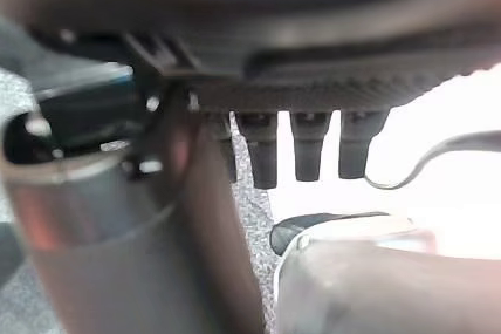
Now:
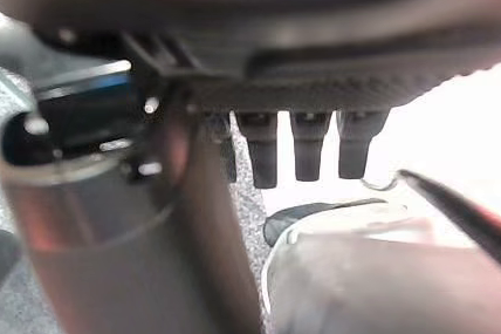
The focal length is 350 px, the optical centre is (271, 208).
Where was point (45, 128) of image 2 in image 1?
on the gripper
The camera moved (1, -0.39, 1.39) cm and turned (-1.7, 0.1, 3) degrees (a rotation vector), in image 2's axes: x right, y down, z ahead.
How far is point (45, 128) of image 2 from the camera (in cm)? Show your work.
In image 1: it moves with the camera, so can't triangulate
Depth by eye ≈ 5.3 cm
